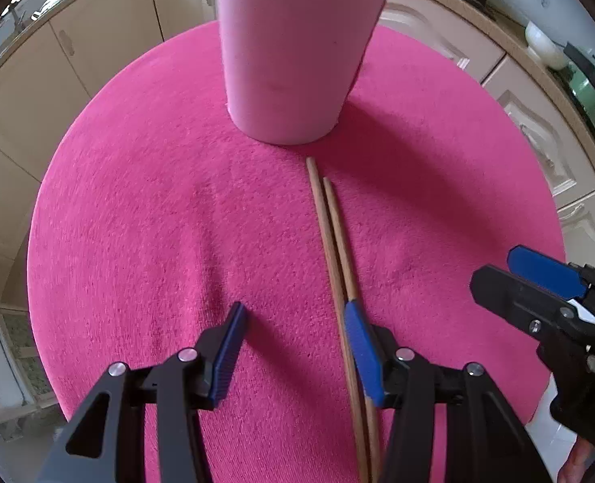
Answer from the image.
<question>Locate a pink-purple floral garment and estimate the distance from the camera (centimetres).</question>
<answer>I can't answer that: there isn't a pink-purple floral garment in the photo.</answer>
<question>Is it the case that the spot at <405, 222> is closer to the camera than the pale pink cup at <292, 55>? Reply YES or NO.</question>
<answer>NO</answer>
<question>From this vantage point, how far off is the spot at <480, 353>? A rough figure will do. Use a full sentence.</question>
<answer>Seen from the camera, the spot at <480, 353> lies at a depth of 13 cm.</answer>
<question>Give a pixel on the pink round mat, and its distance along the optical axis in centimetres.</question>
<answer><150, 216>, 13 cm</answer>
<question>What is the depth value of the spot at <123, 94>? A rough figure will do. Use a full sentence.</question>
<answer>Looking through the camera, the spot at <123, 94> is about 15 cm away.</answer>
